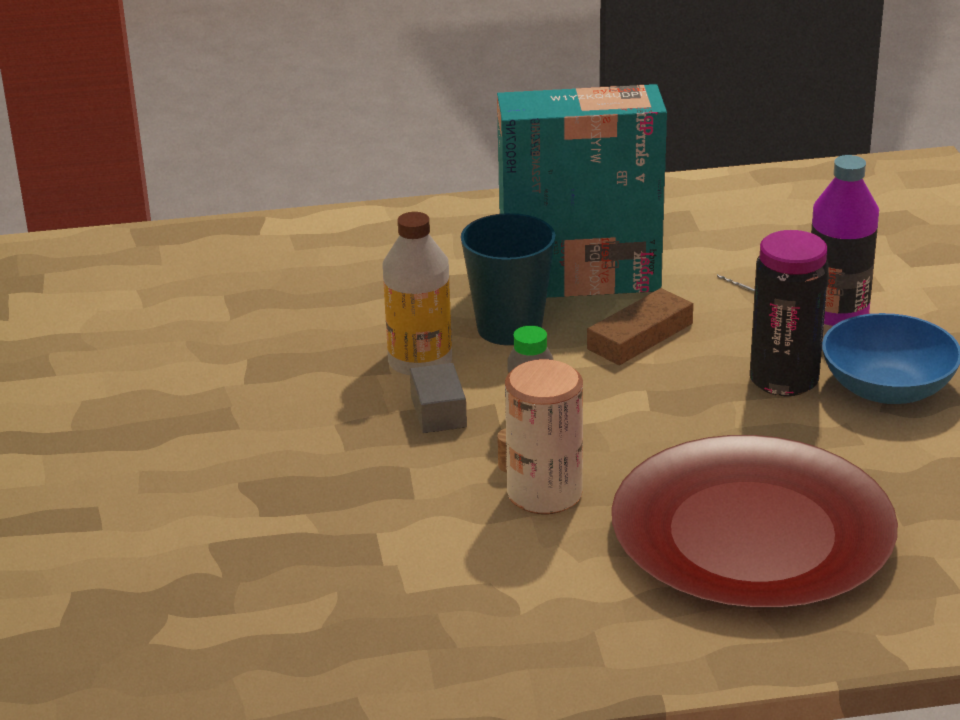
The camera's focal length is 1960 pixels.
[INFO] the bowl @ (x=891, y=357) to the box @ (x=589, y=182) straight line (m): 0.3
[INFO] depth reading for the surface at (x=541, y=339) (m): 1.8
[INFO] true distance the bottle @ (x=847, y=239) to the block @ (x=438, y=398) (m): 0.4
